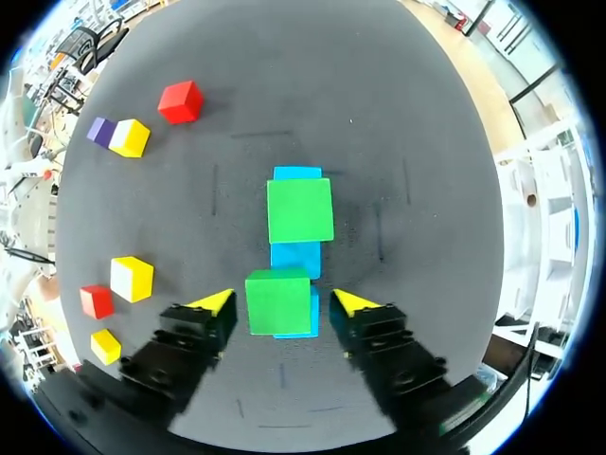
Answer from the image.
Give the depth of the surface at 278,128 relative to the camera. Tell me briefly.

Somewhere near 0.156 meters.

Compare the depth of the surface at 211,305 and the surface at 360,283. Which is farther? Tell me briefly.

Probably the surface at 360,283.

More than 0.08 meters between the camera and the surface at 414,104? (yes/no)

Yes

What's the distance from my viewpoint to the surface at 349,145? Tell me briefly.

I'd estimate 0.155 meters.

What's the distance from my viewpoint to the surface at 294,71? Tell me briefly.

Its depth is about 0.162 meters.

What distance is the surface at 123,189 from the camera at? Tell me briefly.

That's 0.153 meters.

